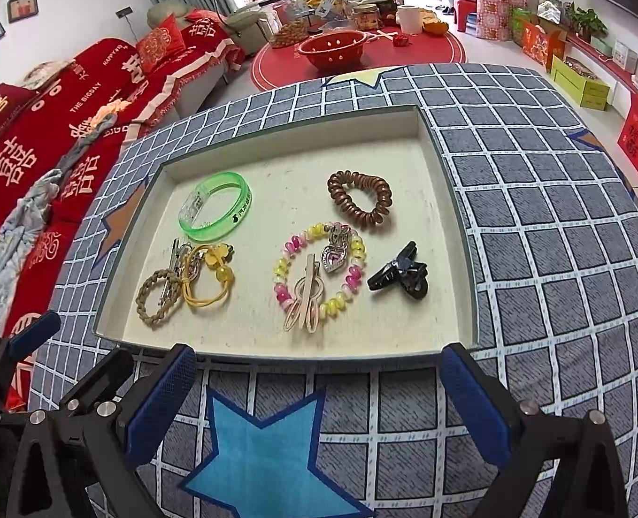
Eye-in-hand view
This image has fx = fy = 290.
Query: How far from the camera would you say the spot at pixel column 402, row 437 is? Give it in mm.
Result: 133 millimeters
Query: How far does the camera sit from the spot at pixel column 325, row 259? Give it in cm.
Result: 19.7 centimeters
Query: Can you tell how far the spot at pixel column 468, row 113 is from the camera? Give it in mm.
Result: 250 millimeters
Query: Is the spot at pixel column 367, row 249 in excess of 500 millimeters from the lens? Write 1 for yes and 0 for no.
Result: 0
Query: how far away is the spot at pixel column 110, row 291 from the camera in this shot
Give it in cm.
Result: 21.7 centimeters
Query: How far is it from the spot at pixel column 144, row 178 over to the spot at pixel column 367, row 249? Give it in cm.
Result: 35.1 centimeters
